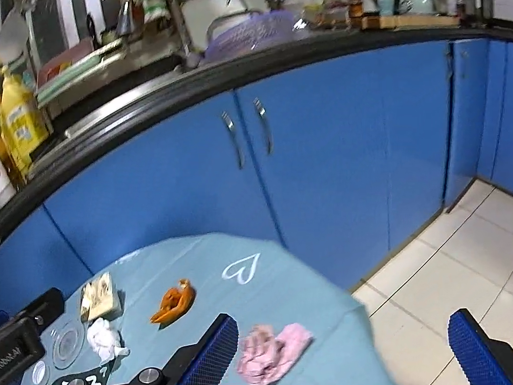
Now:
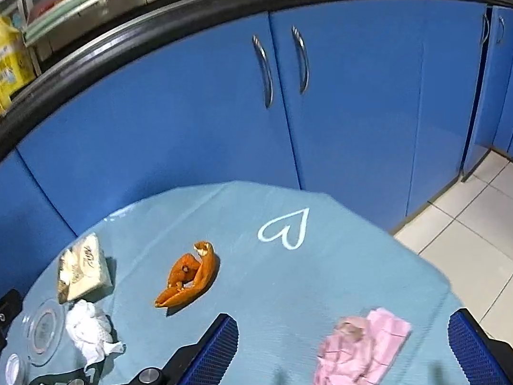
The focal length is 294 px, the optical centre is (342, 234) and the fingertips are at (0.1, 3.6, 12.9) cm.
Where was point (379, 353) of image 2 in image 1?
[287, 352]
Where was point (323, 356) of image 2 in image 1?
[245, 349]
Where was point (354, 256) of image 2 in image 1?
[285, 287]
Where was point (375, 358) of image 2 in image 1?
[284, 356]
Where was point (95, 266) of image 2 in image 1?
[109, 295]
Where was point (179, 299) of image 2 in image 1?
[167, 317]
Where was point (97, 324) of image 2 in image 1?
[110, 334]
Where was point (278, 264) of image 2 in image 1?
[234, 295]
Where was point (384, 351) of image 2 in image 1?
[291, 351]
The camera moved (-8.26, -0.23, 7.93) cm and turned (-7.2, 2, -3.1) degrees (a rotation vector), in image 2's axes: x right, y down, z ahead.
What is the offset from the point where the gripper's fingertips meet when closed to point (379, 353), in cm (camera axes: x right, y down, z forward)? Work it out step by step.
Same point in image 1: (287, 352)
Lens distortion: too large to triangulate
Depth ≈ 16.5 cm
Right of the camera ≈ 2.2 cm
Down from the camera ≈ 7.1 cm
From the fingertips = (right, down, depth) − fingertips = (2.2, 7.1, 16.5) − (0.1, 3.6, 12.9) = (2.1, 3.5, 3.6) cm
Between the fingers? no
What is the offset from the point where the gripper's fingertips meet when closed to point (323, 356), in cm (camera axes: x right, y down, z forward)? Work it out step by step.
Same point in image 1: (245, 349)
Lens distortion: too large to triangulate
Depth ≈ 15.0 cm
Right of the camera ≈ -1.0 cm
Down from the camera ≈ 6.6 cm
From the fingertips = (right, down, depth) − fingertips = (-1.0, 6.6, 15.0) − (0.1, 3.6, 12.9) = (-1.1, 3.0, 2.1) cm
Between the fingers? no
